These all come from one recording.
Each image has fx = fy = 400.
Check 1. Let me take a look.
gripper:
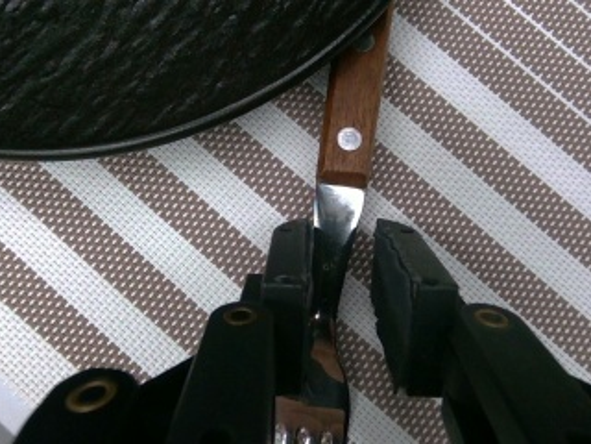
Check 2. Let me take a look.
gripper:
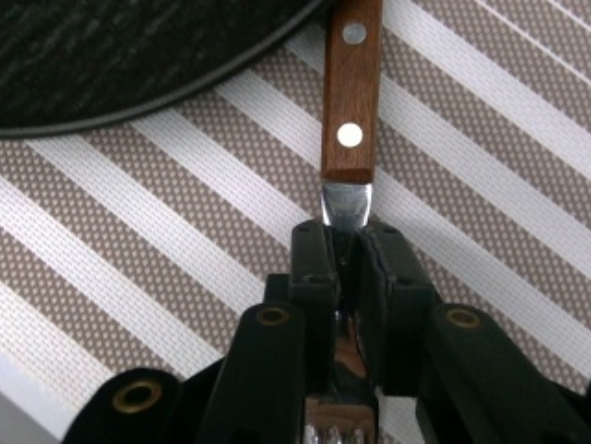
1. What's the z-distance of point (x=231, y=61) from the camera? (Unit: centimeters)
Point (x=231, y=61) sits about 9.3 cm away.
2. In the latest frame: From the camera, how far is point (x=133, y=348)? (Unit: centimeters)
Point (x=133, y=348) sits about 11.4 cm away.
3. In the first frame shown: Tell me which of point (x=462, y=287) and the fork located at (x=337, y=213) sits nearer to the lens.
The fork located at (x=337, y=213) is closer to the camera.
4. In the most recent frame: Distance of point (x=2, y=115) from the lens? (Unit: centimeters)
Its depth is about 9.5 cm.
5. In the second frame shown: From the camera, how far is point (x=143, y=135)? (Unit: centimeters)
Depth: 11.7 cm.
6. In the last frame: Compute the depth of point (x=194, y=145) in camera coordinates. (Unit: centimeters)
About 11.7 cm from the camera.
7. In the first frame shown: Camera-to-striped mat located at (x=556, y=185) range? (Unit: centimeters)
Close to 11.5 cm.
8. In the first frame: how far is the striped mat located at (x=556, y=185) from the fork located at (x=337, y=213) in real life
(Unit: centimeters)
Looks like 7.3 cm.
